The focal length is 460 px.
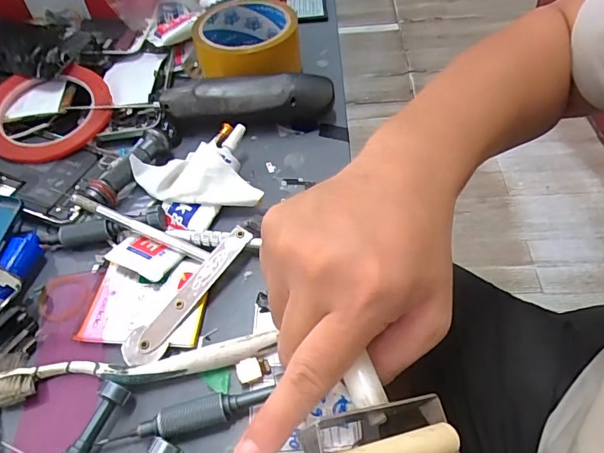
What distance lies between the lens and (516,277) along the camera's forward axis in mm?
1095

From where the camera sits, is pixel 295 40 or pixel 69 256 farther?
pixel 295 40

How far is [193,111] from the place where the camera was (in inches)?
14.88

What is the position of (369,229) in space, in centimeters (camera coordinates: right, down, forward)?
(3.1, 0.1, 20.7)

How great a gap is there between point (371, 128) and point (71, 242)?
4.197 feet

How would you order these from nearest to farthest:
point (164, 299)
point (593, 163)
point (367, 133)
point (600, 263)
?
point (164, 299)
point (600, 263)
point (593, 163)
point (367, 133)

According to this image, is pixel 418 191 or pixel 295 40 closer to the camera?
pixel 418 191

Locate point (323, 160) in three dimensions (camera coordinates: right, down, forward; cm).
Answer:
(1.7, -5.3, 36.6)

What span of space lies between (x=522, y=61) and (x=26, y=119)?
40.8cm

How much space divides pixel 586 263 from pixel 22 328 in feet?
3.879

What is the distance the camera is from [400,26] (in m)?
1.903

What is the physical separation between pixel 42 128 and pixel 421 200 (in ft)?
1.112

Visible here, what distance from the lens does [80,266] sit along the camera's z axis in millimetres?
324

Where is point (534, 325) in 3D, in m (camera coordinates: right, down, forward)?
(0.266, 0.114, 0.522)

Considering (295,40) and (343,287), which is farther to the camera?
(295,40)

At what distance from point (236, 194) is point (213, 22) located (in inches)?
8.02

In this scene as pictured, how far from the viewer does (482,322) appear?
0.533m

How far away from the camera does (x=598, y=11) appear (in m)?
0.309

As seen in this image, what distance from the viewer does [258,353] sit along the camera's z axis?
0.268 m

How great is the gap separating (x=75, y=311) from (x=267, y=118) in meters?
0.208

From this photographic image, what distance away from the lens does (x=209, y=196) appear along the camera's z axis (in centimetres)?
33.1

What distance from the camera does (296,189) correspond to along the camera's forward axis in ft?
1.143

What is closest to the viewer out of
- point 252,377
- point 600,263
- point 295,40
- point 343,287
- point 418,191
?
point 343,287
